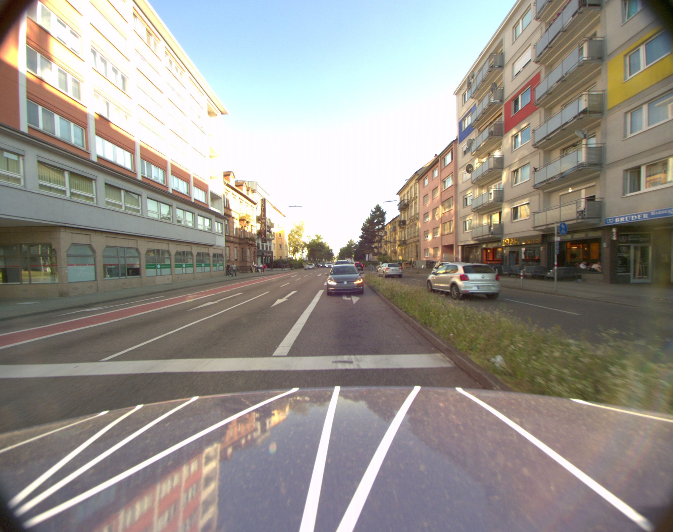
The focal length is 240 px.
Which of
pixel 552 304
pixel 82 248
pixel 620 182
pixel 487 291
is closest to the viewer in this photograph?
pixel 487 291

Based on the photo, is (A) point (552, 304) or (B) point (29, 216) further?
(B) point (29, 216)

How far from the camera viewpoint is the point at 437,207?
3408 centimetres

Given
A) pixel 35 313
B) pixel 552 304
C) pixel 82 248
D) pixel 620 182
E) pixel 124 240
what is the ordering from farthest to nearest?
pixel 124 240, pixel 82 248, pixel 620 182, pixel 35 313, pixel 552 304

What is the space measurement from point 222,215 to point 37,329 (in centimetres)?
2553

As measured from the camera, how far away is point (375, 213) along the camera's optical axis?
195 feet

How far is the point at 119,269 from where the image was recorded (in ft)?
55.1

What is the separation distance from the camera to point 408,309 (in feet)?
20.3

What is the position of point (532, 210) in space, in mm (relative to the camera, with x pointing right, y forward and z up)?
(14127, 17135, 4244)

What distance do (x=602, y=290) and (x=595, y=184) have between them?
261 inches

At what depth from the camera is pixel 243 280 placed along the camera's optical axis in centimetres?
2679

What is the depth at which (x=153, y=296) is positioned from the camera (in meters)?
15.3

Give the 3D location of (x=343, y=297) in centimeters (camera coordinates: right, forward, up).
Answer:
(29, 1123, -138)

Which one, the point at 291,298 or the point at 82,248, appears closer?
the point at 291,298

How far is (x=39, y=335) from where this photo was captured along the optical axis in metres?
6.74

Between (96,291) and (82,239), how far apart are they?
3.36 m

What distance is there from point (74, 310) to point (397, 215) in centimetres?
5257

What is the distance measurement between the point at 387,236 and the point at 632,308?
2440 inches

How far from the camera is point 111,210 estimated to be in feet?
52.1

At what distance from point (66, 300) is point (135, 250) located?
20.6 ft

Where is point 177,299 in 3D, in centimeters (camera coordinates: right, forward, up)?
(-884, 1305, -172)

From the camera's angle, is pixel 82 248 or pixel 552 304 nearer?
pixel 552 304

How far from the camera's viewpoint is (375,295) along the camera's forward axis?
37.1ft
